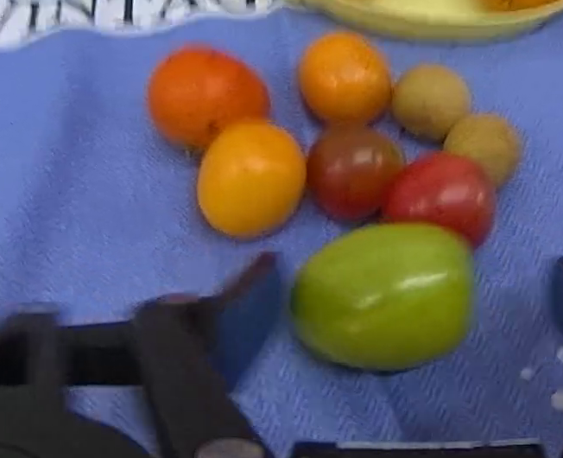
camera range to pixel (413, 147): 217 mm
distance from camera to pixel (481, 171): 176 mm
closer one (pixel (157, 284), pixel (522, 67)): pixel (157, 284)
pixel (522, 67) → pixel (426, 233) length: 129 mm
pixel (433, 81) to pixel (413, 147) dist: 24 mm
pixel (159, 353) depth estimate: 89 mm
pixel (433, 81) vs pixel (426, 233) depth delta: 60 mm
